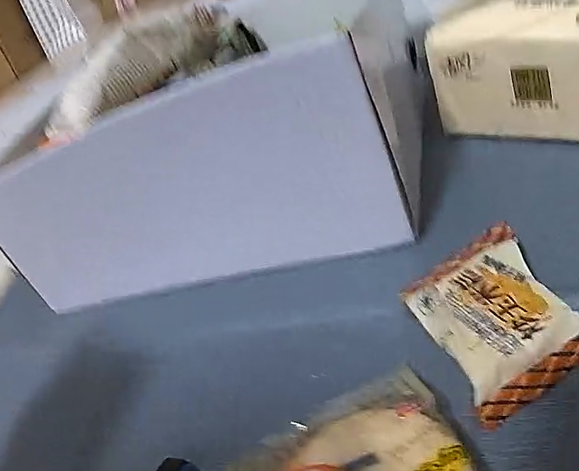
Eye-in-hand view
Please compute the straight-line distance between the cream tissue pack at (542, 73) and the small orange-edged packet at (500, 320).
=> 6.4 inches
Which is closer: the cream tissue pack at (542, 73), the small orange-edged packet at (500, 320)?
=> the small orange-edged packet
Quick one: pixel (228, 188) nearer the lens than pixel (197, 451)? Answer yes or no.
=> no
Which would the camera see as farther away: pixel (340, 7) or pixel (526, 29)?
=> pixel (340, 7)
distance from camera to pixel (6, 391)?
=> 13.4 inches
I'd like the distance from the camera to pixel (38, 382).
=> 12.9 inches
